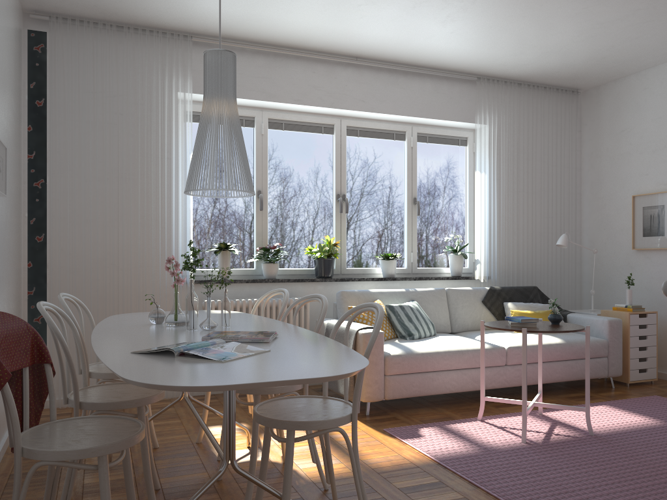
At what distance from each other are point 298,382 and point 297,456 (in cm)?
181

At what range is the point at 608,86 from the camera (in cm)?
589

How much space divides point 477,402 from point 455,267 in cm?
162

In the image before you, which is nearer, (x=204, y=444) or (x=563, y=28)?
(x=204, y=444)

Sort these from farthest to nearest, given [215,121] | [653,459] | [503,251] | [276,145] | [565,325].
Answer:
[503,251] > [276,145] > [565,325] > [653,459] > [215,121]

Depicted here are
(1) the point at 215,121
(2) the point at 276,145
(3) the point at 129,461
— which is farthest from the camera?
(2) the point at 276,145

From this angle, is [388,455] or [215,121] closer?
[215,121]

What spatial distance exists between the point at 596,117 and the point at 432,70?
190cm

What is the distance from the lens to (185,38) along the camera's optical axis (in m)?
4.58

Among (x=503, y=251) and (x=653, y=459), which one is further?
(x=503, y=251)

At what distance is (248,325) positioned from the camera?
2.84 m

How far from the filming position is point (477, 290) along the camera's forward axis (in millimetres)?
5325

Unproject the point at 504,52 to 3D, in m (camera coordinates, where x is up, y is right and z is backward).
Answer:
(1.81, 1.49, -5.03)

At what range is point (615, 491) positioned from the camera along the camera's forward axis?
271 cm

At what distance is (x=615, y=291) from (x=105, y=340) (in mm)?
5131

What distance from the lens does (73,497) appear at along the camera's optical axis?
2.66m

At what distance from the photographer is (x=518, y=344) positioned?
4.53 m

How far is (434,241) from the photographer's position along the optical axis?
5.83 m

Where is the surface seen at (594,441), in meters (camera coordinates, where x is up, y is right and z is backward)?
(-1.08, 1.55, -3.44)

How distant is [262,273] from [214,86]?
290 cm

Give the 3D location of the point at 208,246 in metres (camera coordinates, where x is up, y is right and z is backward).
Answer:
(0.12, -1.08, -4.98)

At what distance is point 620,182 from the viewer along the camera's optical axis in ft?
18.9

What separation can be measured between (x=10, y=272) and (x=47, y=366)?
1.81 metres
